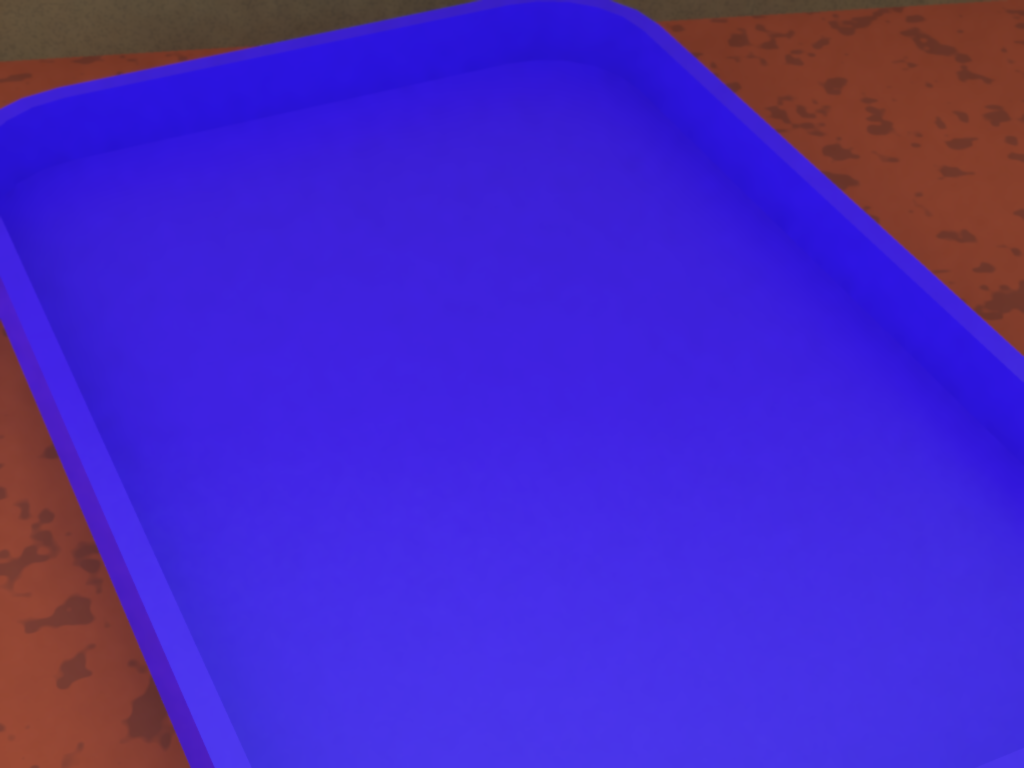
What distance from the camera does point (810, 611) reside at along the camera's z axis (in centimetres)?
27.0

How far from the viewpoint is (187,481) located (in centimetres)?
29.0

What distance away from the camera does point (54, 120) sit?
0.35 m

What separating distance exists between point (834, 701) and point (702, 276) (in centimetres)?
10.3

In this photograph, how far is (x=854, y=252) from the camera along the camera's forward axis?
1.071 ft

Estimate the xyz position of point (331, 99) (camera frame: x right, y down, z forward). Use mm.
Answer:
(-38, -60, 381)

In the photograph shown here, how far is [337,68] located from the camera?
37.7cm

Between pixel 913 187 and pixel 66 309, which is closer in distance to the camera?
pixel 66 309

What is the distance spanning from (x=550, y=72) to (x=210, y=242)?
93mm

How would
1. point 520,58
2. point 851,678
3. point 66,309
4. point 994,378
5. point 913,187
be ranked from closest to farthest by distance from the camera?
point 851,678, point 994,378, point 66,309, point 913,187, point 520,58

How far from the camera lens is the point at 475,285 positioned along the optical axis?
1.089 feet

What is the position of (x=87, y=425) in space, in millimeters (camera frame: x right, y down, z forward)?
(-65, 6, 278)

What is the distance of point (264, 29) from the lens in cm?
40.3

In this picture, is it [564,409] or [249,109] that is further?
[249,109]

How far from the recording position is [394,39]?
37.9 cm

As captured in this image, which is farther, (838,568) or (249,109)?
(249,109)

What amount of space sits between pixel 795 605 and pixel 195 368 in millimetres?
111

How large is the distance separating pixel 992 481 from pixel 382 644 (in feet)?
0.34

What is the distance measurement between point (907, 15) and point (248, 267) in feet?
0.58

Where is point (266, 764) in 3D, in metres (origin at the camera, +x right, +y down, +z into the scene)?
(-0.033, 0.052, 0.246)

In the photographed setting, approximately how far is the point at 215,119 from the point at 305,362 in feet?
0.26

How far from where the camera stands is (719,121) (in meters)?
0.36

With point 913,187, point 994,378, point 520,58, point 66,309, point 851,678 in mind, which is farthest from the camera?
point 520,58
